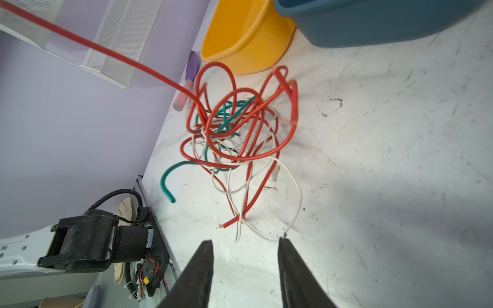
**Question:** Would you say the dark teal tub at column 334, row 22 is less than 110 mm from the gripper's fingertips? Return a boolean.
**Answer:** False

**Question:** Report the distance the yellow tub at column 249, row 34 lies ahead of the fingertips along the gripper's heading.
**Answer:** 170 mm or so.

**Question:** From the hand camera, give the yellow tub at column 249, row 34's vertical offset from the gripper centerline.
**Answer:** Around 108 mm up, I think.

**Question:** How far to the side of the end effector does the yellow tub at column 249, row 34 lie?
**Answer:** It comes to 9 mm right.

